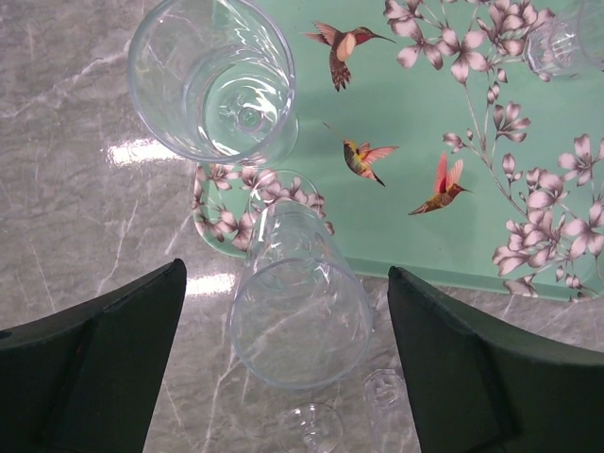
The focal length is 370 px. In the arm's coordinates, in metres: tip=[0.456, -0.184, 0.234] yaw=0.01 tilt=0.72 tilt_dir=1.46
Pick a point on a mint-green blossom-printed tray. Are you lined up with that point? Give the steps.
Mint-green blossom-printed tray: at (454, 90)
Where the gripper would land if lowered straight down: (272, 211)
Offset right in the picture ≈ 0.171 m
Offset up in the picture ≈ 0.116 m
Picture right, in the arm's axes = (cos(yaw), sin(yaw)) = (cos(0.01), sin(0.01)) = (1.000, 0.010)
Picture up, in the arm's axes = (-sin(yaw), cos(yaw)) = (-0.010, 1.000)
Move = offset right * picture right + offset up * picture up = 0.171 * (1.000, 0.010) + 0.116 * (-0.010, 1.000) = (0.170, 0.118) m
Goal = tip + move = (0.456, -0.184) + (0.170, 0.118) = (0.626, -0.066) m
Length of the move = sqrt(0.170^2 + 0.118^2) = 0.207 m
Lined up (within 0.02 m)? 0.207 >= 0.02, so no
